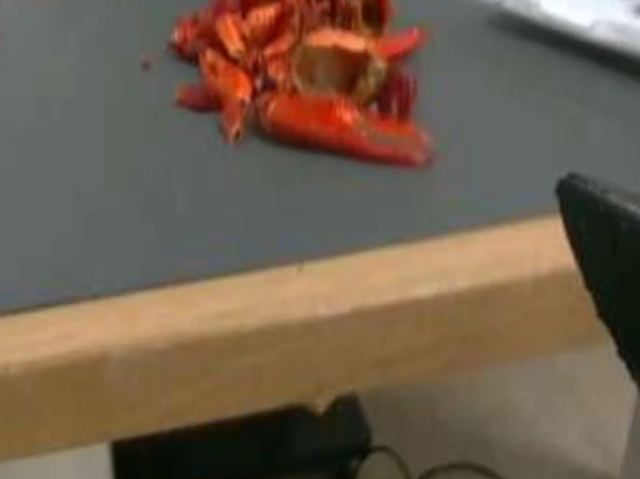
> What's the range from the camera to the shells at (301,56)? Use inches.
10.8 in.
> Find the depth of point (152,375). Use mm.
181 mm.
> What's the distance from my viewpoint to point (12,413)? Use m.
0.172 m.
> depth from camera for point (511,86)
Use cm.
30.7 cm.
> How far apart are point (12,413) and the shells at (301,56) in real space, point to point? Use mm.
152 mm.
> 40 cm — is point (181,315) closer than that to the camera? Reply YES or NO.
YES.
